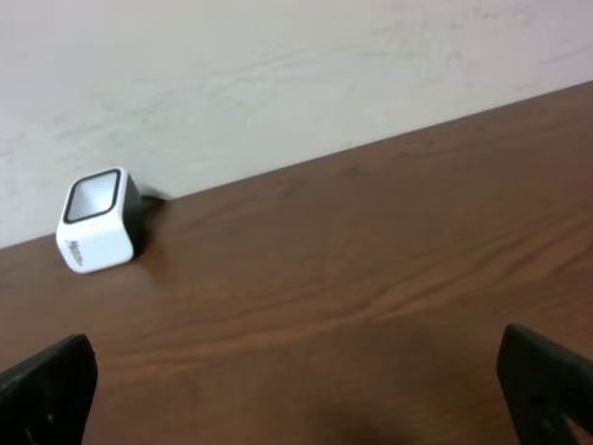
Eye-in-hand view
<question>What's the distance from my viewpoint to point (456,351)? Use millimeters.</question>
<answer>Relative to the camera, point (456,351) sits at a depth of 270 millimeters.</answer>
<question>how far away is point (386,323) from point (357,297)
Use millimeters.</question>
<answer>The direct distance between point (357,297) and point (386,323) works out to 38 millimeters.</answer>
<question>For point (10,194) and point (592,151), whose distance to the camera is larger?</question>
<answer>Comparing point (10,194) with point (592,151), the object at greater depth is point (10,194).</answer>
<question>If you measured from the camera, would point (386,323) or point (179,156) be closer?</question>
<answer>Point (386,323) and point (179,156) differ in depth, and the closer of them is point (386,323).</answer>
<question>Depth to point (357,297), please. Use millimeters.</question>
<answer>Point (357,297) lies at roughly 336 millimeters from the camera.</answer>
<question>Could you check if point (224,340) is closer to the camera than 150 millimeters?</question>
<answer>no</answer>
